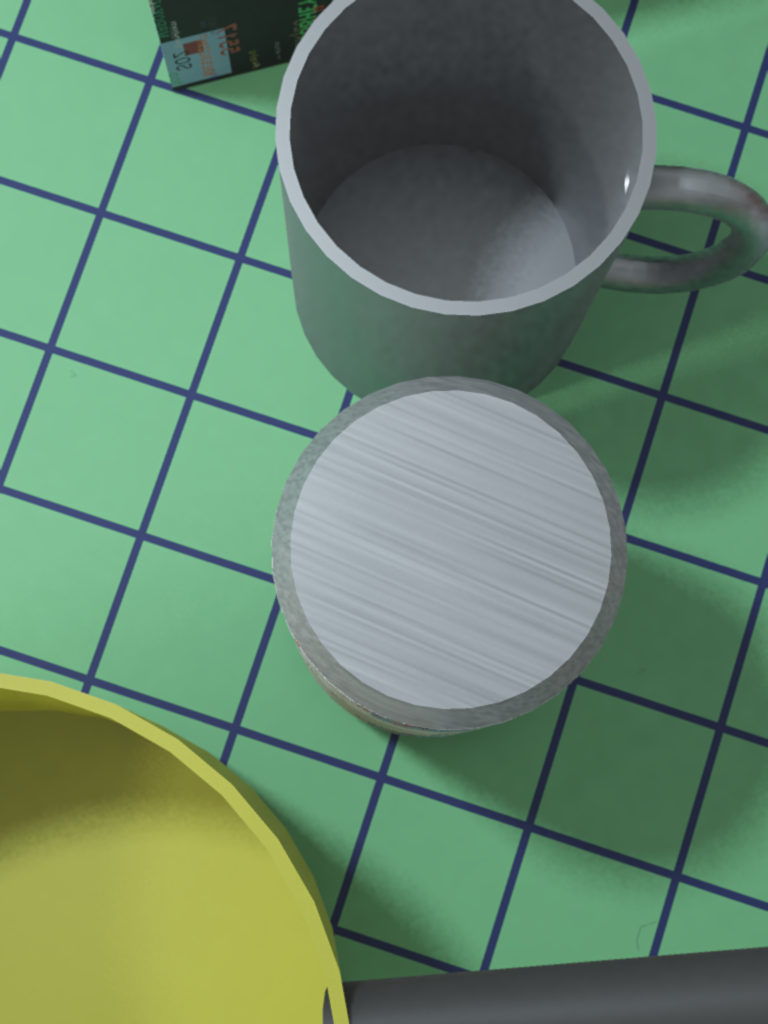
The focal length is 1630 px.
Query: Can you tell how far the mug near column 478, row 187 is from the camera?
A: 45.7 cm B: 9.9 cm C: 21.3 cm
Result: A
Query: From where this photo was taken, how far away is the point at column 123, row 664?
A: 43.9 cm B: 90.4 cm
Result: A
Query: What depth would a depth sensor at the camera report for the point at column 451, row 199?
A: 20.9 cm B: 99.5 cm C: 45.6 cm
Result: C
